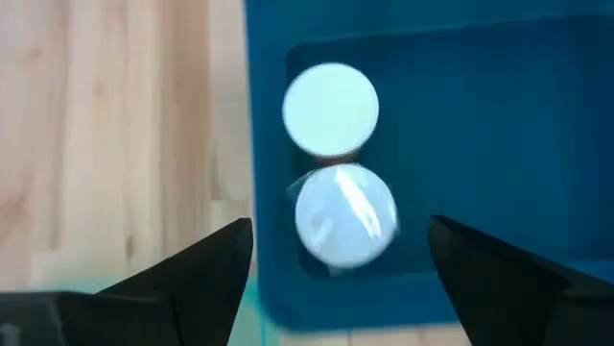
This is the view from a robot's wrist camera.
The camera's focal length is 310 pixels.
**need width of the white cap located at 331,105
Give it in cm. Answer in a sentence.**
For the white cap located at 331,105, the width is 4.5 centimetres.

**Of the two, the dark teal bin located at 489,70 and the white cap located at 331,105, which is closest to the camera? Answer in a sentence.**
When the dark teal bin located at 489,70 and the white cap located at 331,105 are compared by distance to the camera, the closer is the white cap.

